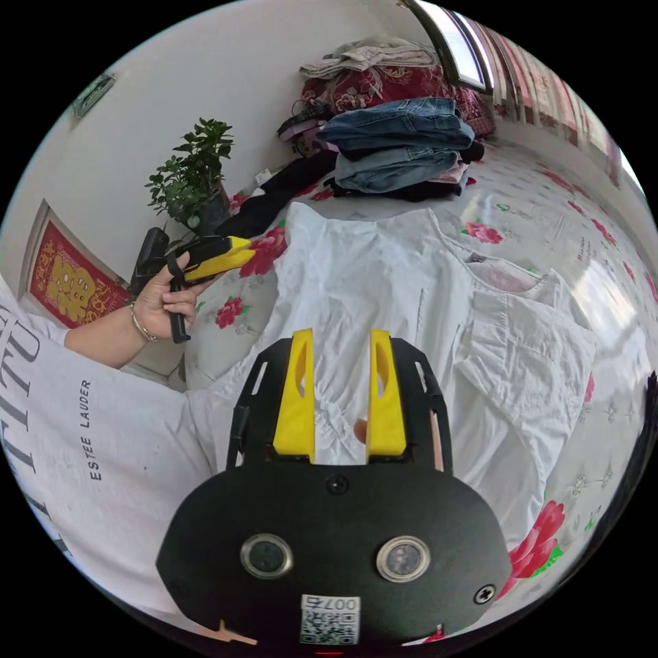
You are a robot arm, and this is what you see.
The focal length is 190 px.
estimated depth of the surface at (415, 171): 16.4 inches
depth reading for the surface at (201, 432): 11.7 inches
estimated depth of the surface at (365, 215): 20.9 inches
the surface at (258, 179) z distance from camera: 38.9 inches
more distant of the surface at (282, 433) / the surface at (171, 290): the surface at (171, 290)
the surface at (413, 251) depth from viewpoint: 15.4 inches
